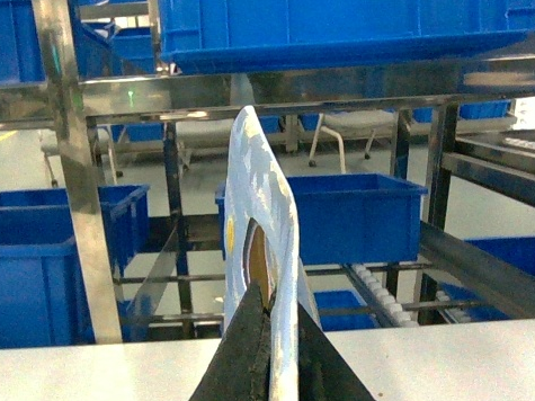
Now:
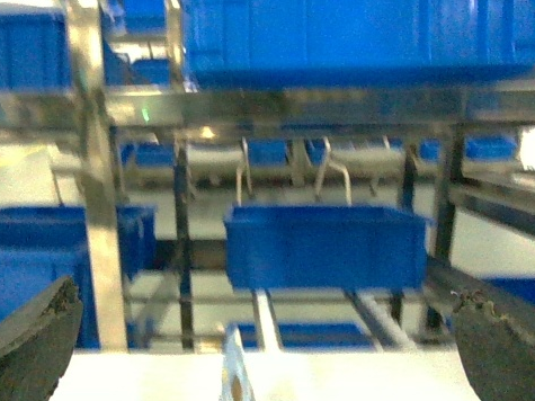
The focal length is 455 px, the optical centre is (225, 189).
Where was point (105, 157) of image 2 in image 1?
[84, 147]
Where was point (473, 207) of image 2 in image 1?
[467, 173]
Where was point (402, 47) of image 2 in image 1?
[390, 19]
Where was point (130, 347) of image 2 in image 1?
[124, 335]
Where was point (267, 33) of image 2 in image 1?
[247, 9]
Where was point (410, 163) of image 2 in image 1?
[403, 130]
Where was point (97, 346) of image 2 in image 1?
[92, 335]
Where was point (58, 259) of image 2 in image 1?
[46, 251]
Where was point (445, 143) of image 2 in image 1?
[438, 108]
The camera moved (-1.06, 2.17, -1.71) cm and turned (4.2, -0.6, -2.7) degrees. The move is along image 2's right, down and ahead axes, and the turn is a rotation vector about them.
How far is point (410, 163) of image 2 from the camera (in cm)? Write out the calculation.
Same point in image 1: (403, 130)
Lens distortion: small
With the camera's turn undone = (403, 130) rotated by (-4.2, 0.6, 2.7) degrees = (409, 172)
Parallax in y = 172 − 163 = 9 px, too small to triangulate
Depth ≈ 128.3 cm
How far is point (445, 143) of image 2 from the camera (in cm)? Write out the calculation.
Same point in image 1: (438, 108)
Lens distortion: small
With the camera's turn undone = (438, 108) rotated by (-4.2, 0.6, 2.7) degrees = (445, 152)
Parallax in y = 152 − 143 = 9 px, too small to triangulate
Depth ≈ 119.7 cm
